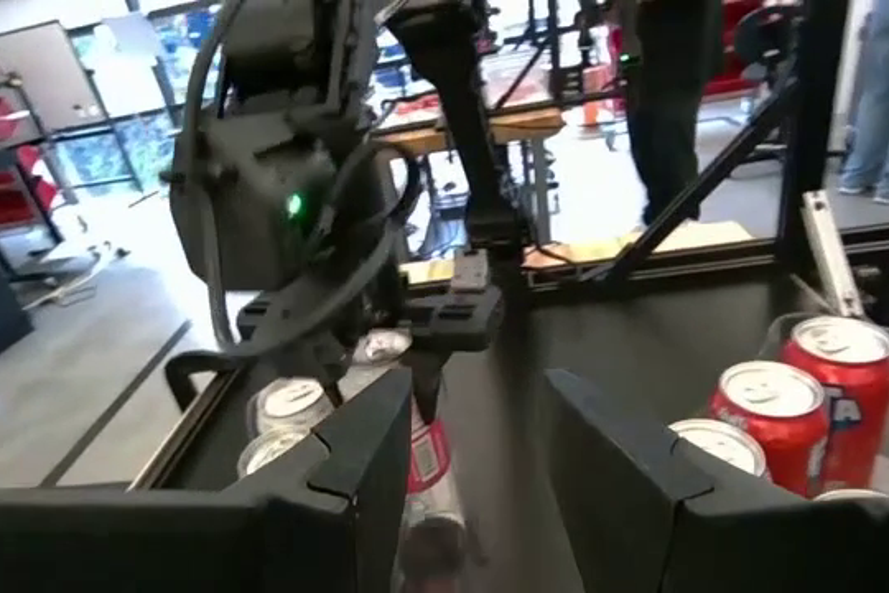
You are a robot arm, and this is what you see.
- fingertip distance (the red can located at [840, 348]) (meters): 0.362
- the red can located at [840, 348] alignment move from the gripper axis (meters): 0.265 to the right and 0.095 down
